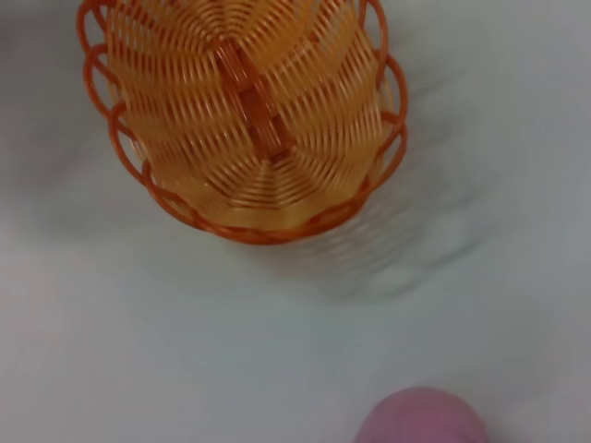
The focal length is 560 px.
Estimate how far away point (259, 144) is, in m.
0.258
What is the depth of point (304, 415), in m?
0.218
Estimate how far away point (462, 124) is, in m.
0.260
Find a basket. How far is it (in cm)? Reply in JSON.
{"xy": [253, 108], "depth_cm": 26.7}
